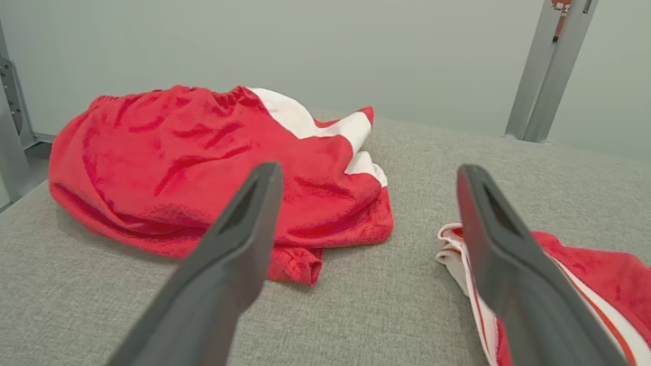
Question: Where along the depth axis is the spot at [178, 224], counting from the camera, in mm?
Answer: 276

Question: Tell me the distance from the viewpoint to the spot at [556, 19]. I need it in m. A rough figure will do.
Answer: 0.65

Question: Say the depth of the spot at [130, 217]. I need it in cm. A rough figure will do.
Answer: 28

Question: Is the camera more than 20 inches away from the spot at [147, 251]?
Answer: No.

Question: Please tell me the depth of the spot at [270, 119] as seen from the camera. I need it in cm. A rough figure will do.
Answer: 42

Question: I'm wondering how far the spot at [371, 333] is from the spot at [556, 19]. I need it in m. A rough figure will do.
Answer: 0.63

